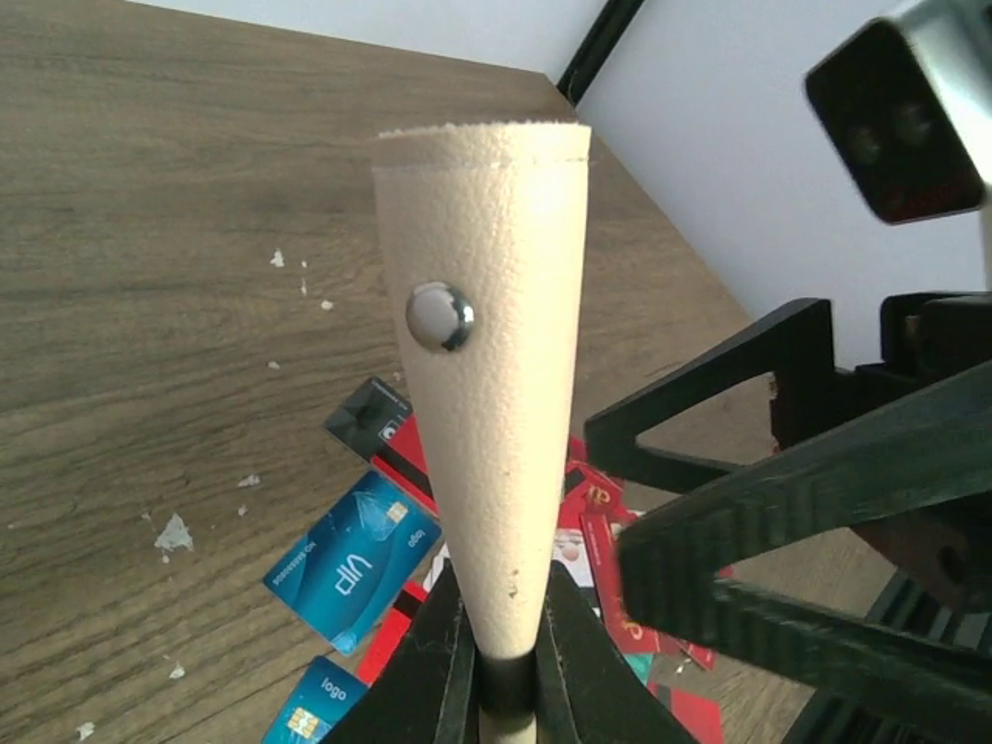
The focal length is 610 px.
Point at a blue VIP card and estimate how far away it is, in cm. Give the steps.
Position in the image: (346, 572)
Edge pixels: (304, 619), (411, 499)
Apparent span = √((411 - 304)² + (619 - 499)²) = 161 px
Actual span ≈ 8.4 cm
Depth = focal length × actual span / apparent span = 610 × 8.4 / 161 = 31.8 cm
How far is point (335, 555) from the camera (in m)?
0.302
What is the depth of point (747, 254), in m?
0.725
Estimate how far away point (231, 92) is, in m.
0.478
